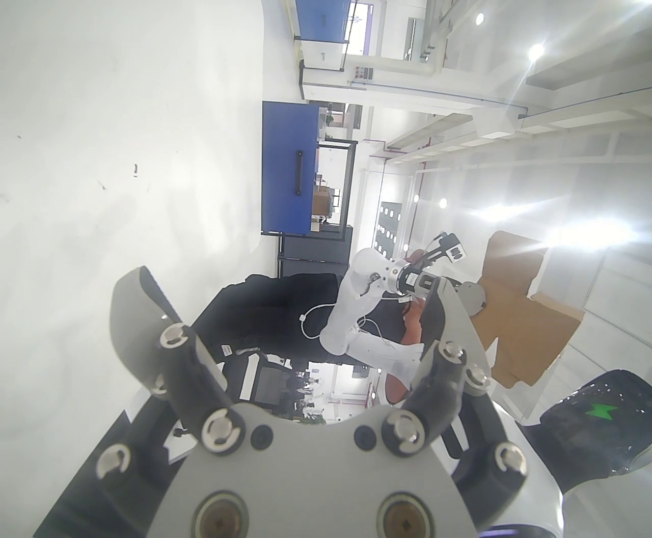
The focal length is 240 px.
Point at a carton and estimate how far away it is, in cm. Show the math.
Position in the image: (531, 327)
Opposite edges: (486, 252), (549, 365)
Apparent span = √((549 − 486)² + (365 − 252)²) = 129 px
Actual span ≈ 19.1 cm
Distance from the camera = focal length × actual span ÷ apparent span = 240 × 19.1 ÷ 129 = 35.5 cm
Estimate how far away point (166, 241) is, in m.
0.27
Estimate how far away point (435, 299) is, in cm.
11.2
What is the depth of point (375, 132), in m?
6.80
